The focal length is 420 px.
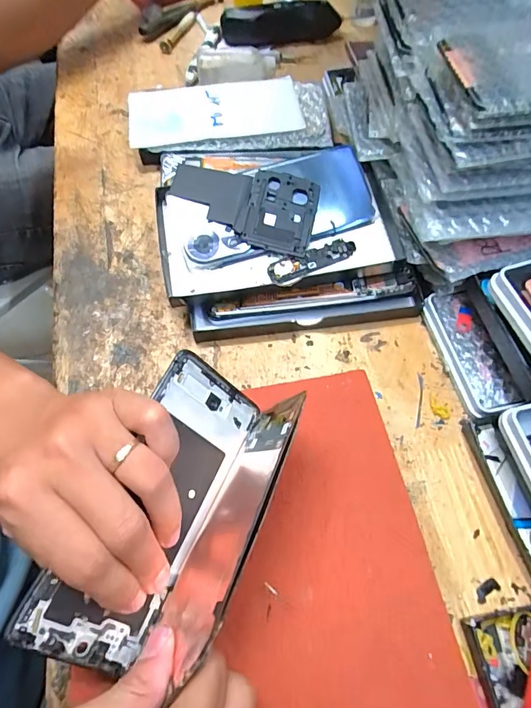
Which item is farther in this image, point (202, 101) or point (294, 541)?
point (202, 101)

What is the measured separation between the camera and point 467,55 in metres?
0.228

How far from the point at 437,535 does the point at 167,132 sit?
39.9 cm

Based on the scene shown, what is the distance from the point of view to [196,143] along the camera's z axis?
384mm

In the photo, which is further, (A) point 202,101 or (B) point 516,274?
(A) point 202,101

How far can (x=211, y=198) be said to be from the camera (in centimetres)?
32.2

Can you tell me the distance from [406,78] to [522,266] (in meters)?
0.147

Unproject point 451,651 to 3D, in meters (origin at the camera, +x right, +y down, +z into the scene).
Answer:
(0.098, 0.156, 0.220)

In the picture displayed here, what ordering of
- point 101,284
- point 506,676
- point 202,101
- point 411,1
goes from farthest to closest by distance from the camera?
point 202,101 → point 101,284 → point 411,1 → point 506,676

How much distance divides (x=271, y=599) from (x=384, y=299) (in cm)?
21.0

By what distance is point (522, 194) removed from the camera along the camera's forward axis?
0.880 feet

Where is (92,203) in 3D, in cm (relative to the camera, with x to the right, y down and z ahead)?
(-15.8, -13.7, 38.3)

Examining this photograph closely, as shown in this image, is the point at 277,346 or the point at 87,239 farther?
the point at 87,239

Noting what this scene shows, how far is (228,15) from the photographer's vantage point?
46.0 cm

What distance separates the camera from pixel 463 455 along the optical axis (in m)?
0.273

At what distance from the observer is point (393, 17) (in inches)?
10.84

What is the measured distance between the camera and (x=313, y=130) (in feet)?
1.278

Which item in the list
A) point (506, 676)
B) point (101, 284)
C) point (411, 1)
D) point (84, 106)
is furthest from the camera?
point (84, 106)

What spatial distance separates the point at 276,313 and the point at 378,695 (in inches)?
9.13

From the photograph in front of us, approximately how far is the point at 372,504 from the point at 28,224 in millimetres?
607

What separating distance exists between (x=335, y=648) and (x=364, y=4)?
598mm

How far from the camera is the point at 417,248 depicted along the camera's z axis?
0.304 metres

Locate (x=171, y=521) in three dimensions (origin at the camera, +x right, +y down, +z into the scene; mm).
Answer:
(-48, 86, 215)
